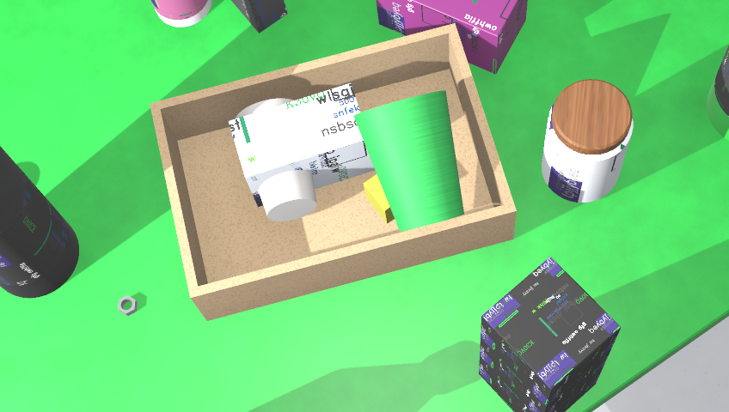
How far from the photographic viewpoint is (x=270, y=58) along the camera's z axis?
48.31 inches

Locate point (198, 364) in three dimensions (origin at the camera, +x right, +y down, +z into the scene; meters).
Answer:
(-0.155, 0.148, 1.114)

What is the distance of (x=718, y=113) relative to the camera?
1137 millimetres

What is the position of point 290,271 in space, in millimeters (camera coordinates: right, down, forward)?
(-66, 58, 1062)

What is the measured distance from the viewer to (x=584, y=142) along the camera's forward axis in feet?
3.383

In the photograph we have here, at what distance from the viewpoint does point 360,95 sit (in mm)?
1200

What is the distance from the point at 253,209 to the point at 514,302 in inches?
13.46

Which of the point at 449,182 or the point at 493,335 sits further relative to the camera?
the point at 449,182

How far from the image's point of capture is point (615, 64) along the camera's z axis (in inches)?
47.00

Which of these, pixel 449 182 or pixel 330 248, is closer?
pixel 449 182

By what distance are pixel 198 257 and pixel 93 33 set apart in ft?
0.969

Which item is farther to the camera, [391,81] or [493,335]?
[391,81]

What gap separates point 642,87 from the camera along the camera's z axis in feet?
3.879

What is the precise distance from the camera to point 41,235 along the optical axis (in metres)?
1.068

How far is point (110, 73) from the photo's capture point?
1235 millimetres

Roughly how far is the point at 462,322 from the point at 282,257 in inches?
7.17

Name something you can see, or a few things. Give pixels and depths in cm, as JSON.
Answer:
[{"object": "box", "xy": [303, 140], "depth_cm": 110.3}, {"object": "jar", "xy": [586, 140], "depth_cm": 103.2}]

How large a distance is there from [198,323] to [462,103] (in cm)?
33.3
